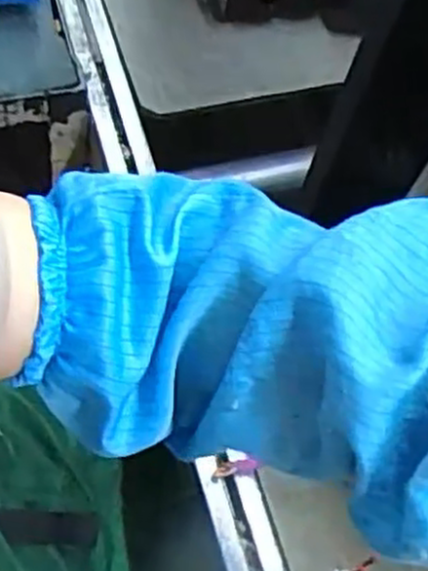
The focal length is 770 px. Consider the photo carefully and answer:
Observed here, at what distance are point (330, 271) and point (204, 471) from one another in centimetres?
33.0

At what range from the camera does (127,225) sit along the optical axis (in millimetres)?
297

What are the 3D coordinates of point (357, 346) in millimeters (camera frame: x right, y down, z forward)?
(44, 19, 246)

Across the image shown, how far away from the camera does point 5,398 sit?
607 millimetres

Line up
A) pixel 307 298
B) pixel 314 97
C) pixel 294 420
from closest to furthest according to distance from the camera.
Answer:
pixel 307 298 → pixel 294 420 → pixel 314 97

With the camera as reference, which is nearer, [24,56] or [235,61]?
[24,56]

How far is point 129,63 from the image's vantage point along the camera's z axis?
0.73m

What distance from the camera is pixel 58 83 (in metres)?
0.65

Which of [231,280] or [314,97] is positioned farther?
[314,97]

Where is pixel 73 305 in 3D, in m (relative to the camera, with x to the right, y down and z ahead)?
(-0.052, 0.007, 0.282)

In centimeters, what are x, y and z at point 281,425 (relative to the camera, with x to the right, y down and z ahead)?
(2.4, 5.2, 28.8)

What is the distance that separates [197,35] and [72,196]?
0.49m

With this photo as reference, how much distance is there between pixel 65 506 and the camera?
615mm

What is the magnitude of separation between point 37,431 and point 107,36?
0.39 metres

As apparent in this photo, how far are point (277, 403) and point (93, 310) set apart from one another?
0.07 metres

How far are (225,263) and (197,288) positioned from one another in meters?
0.01

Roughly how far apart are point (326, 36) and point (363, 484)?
594 mm

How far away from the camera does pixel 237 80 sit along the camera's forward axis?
71.4cm

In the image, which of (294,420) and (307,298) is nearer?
(307,298)

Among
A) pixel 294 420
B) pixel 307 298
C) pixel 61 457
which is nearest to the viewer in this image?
pixel 307 298

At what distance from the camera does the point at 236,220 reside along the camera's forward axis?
299 mm

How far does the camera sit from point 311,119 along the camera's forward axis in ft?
2.43

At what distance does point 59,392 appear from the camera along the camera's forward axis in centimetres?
30.6
